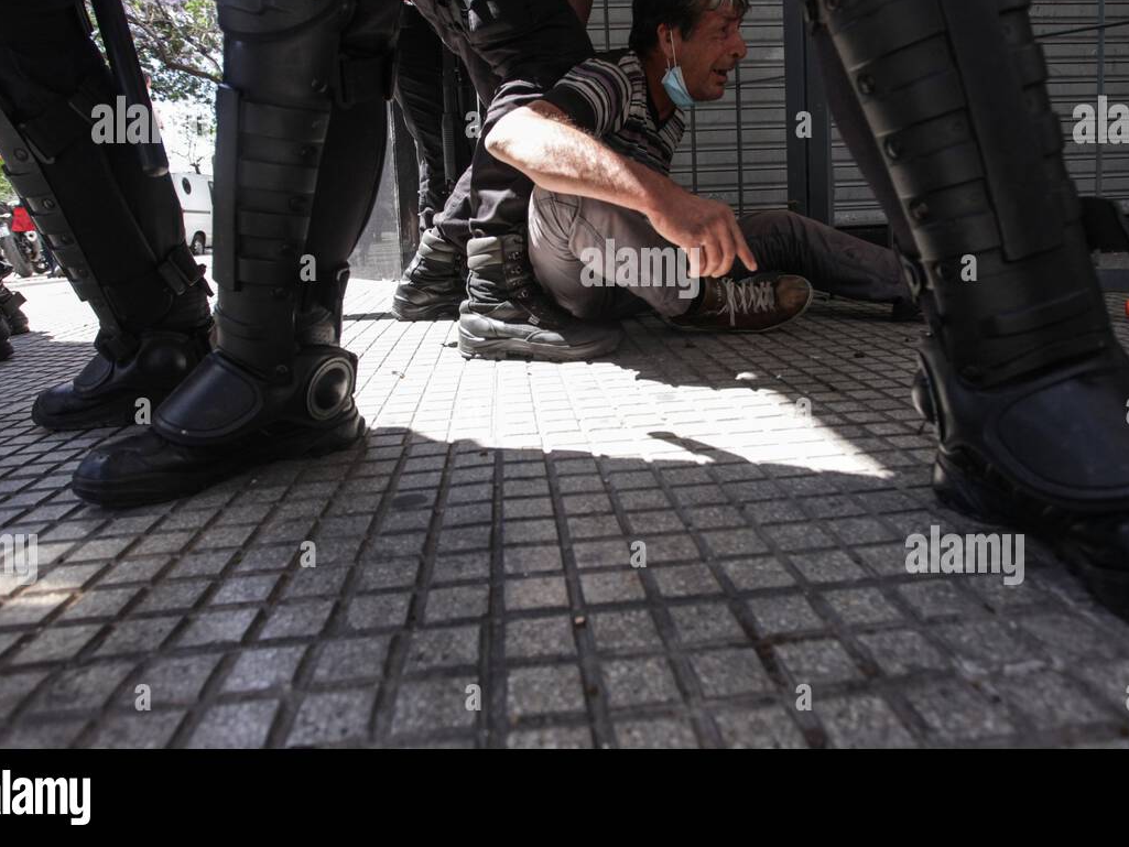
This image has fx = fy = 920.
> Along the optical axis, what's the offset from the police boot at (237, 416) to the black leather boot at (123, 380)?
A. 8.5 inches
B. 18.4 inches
A
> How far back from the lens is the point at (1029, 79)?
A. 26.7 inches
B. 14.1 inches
A
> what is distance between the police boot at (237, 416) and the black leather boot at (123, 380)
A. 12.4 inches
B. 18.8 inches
A
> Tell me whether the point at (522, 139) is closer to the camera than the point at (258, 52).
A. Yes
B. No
B
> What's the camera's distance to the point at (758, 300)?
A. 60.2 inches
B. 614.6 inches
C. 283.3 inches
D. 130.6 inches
A
